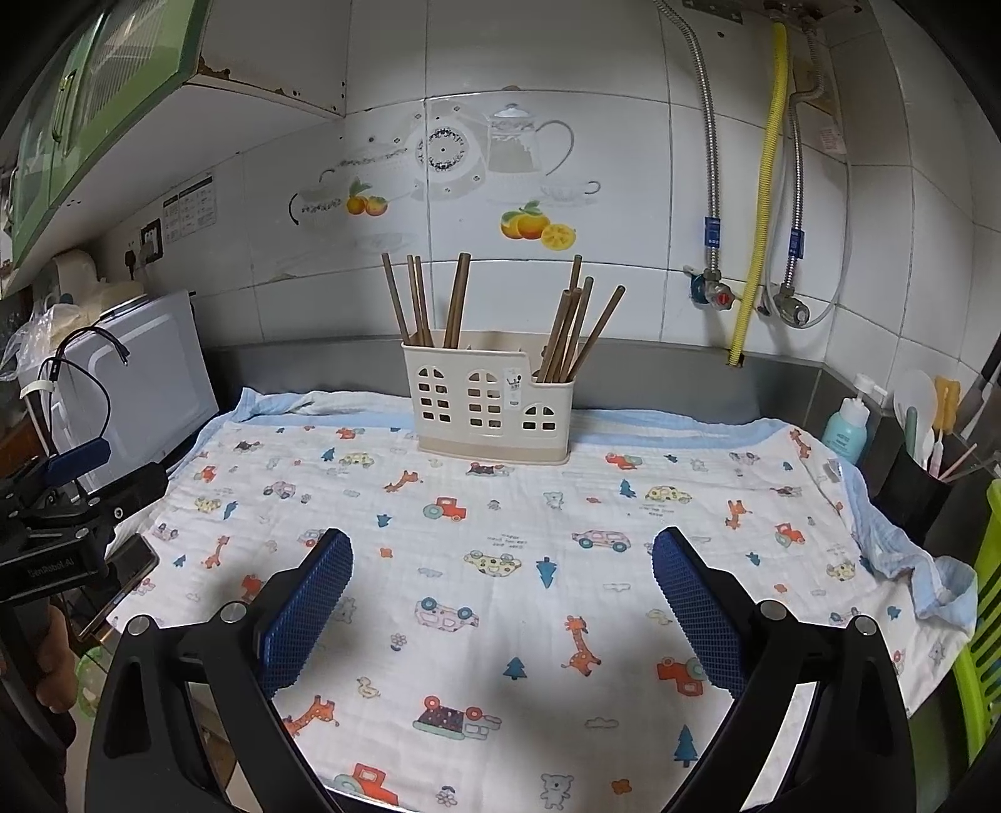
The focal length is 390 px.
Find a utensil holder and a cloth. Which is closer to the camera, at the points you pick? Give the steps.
Utensil holder: at (477, 399), depth ≈ 43.2 cm
Cloth: at (502, 656), depth ≈ 25.2 cm
Comparison: 25.2 < 43.2
Closer to the camera: cloth
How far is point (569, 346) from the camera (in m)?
0.366
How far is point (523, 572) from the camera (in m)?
0.323
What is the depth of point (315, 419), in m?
0.564
